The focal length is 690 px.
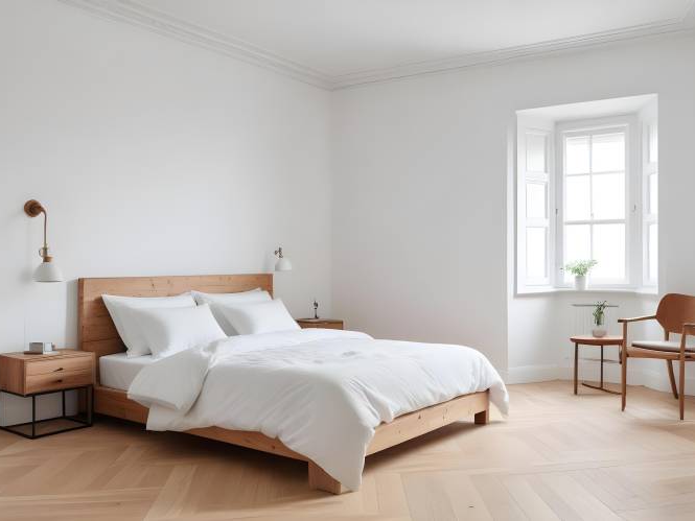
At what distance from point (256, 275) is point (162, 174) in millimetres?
1246

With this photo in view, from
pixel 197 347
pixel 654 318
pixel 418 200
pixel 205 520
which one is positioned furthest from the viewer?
pixel 418 200

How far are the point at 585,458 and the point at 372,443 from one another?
121 centimetres

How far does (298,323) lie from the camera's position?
6.26 metres

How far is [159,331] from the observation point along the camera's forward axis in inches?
179

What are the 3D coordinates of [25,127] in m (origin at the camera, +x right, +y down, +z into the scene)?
(-2.08, -0.86, 4.48)

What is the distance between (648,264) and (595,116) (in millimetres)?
1421

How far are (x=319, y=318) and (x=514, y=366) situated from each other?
189 centimetres

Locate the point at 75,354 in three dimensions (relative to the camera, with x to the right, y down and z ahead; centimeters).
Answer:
(-173, 60, 441)

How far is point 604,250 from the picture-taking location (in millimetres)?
6298

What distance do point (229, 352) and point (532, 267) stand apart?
330 cm

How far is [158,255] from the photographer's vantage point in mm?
5294

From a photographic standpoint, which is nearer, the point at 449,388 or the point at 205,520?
the point at 205,520

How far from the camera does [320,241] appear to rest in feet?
22.6

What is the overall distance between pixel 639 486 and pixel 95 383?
338 centimetres

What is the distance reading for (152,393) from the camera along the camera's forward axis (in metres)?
3.92

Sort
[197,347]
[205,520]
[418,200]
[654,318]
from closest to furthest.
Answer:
[205,520], [197,347], [654,318], [418,200]

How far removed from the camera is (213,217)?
576cm

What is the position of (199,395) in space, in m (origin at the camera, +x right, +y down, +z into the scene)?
(-0.81, 0.73, 3.77)

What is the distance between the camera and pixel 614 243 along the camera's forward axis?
6.26 m

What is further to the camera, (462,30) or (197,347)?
(462,30)

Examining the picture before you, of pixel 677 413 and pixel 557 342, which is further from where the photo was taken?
pixel 557 342

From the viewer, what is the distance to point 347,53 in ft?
19.9
